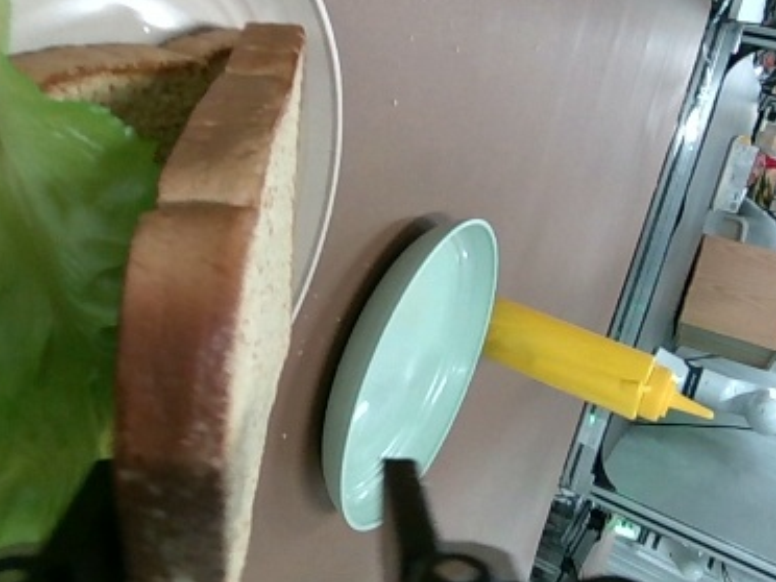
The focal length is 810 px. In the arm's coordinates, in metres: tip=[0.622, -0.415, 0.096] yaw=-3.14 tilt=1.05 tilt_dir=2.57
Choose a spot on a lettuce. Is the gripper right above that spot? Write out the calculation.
Lettuce: at (15, 190)
Spot straight below the gripper: (74, 393)
Error right in the picture: about 0.009 m, after correcting for the viewing angle (in raw pixels, the point is left of the landing spot)
Error up in the picture: about 0.046 m
Picture right, in the arm's axes = (cos(yaw), sin(yaw)) = (cos(-3.14), sin(-3.14)) = (-1.000, -0.002)
Picture up, in the arm's axes = (-sin(yaw), cos(yaw)) = (0.002, -1.000)
Move = error right * picture right + error up * picture up = 0.009 * (-1.000, -0.002) + 0.046 * (0.002, -1.000) = (-0.009, -0.046) m
Goal = tip + move = (0.622, -0.415) + (-0.009, -0.046) = (0.613, -0.461) m
Length of the move = sqrt((-0.009)^2 + (-0.046)^2) = 0.047 m
Lined up (within 0.02 m)? 0.047 >= 0.02, so no
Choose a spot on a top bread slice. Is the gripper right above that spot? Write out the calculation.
Top bread slice: at (205, 320)
Spot straight below the gripper: (74, 393)
Error right in the picture: about -0.012 m, after correcting for the viewing angle (in raw pixels, the point is right of the landing spot)
Error up in the picture: about 0.059 m
Picture right, in the arm's axes = (cos(yaw), sin(yaw)) = (cos(-3.14), sin(-3.14)) = (-1.000, -0.002)
Picture up, in the arm's axes = (-sin(yaw), cos(yaw)) = (0.002, -1.000)
Move = error right * picture right + error up * picture up = -0.012 * (-1.000, -0.002) + 0.059 * (0.002, -1.000) = (0.012, -0.059) m
Goal = tip + move = (0.622, -0.415) + (0.012, -0.059) = (0.634, -0.474) m
Length of the move = sqrt(0.012^2 + (-0.059)^2) = 0.060 m
Lined up (within 0.02 m)? 0.060 >= 0.02, so no
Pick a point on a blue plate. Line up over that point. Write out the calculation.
Blue plate: at (418, 336)
Spot straight below the gripper: (74, 393)
Error right in the picture: about 0.284 m
Error up in the picture: about -0.226 m, after correcting for the viewing angle (in raw pixels, the point is above the landing spot)
Picture right, in the arm's axes = (cos(yaw), sin(yaw)) = (cos(-3.14), sin(-3.14)) = (-1.000, -0.002)
Picture up, in the arm's axes = (-sin(yaw), cos(yaw)) = (0.002, -1.000)
Move = error right * picture right + error up * picture up = 0.284 * (-1.000, -0.002) + (-0.226) * (0.002, -1.000) = (-0.284, 0.225) m
Goal = tip + move = (0.622, -0.415) + (-0.284, 0.225) = (0.338, -0.190) m
Length of the move = sqrt((-0.284)^2 + 0.225^2) = 0.362 m
Already lined up (within 0.02 m)? 0.362 >= 0.02, so no
